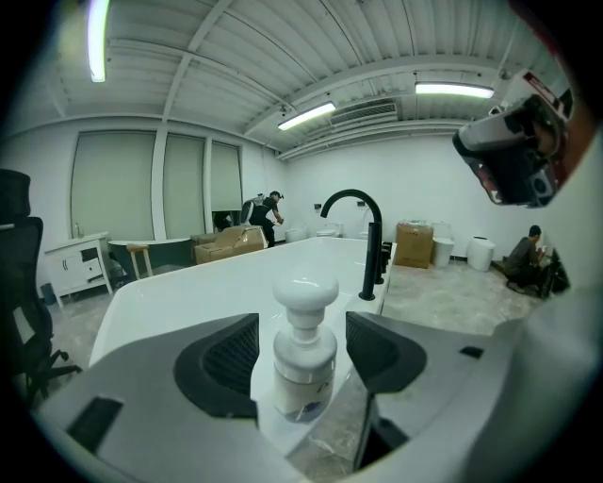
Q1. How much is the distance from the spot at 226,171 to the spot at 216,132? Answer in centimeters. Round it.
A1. About 92 cm apart.

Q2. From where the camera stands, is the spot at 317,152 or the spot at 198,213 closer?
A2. The spot at 198,213, by the look of it.

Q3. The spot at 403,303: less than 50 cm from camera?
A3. no

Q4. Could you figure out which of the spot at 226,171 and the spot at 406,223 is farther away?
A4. The spot at 226,171 is farther.

